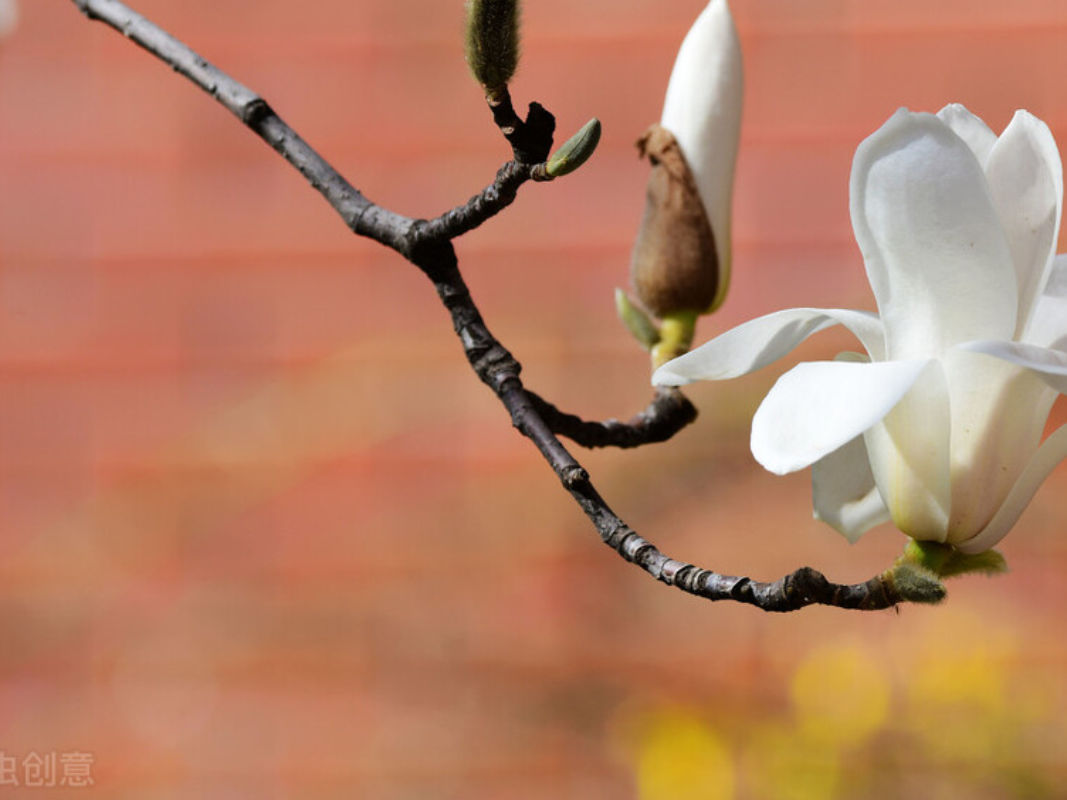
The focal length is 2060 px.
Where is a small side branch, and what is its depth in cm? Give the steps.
Pixel: (616, 430)
Edges: (545, 424), (695, 417)
Size in pixels = √((695 − 545)² + (424 − 417)²) = 150 px
Physical size ≈ 3.2 cm
Distance from the camera = focal length × physical size ÷ size in pixels = 2060 × 3.2 ÷ 150 = 43.9 cm
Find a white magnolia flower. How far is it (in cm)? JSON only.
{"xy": [961, 339], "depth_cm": 35.3}
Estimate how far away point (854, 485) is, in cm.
40.3
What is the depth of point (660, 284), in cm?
43.7
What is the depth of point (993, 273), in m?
0.34
